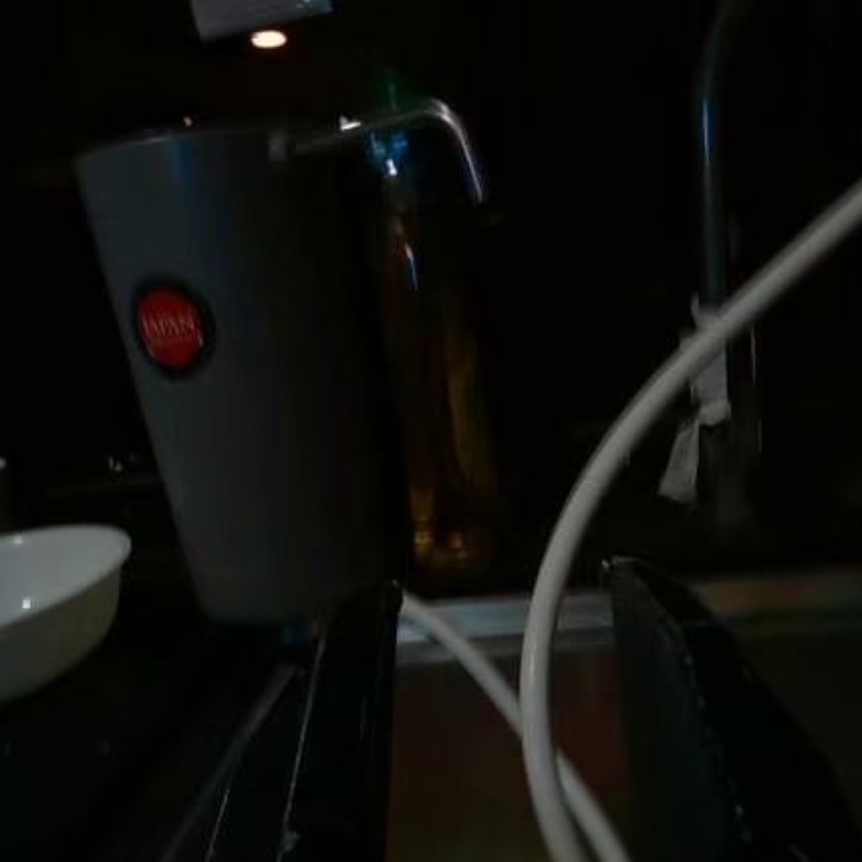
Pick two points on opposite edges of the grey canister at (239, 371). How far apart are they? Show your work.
Actual span ≈ 12.0 cm
Endpoints: (139, 400), (364, 337)
Apparent span = √((364 - 139)² + (400 - 337)²) = 234 px
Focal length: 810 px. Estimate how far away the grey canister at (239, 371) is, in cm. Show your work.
Distance from the camera = focal length × actual span / apparent span = 810 × 12.0 / 234 = 41.5 cm
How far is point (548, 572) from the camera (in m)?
0.307
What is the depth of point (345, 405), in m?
0.424
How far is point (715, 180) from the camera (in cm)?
41.7
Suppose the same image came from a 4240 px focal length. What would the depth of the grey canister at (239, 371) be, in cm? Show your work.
Distance from the camera = focal length × actual span / apparent span = 4240 × 12.0 / 234 = 217.4 cm
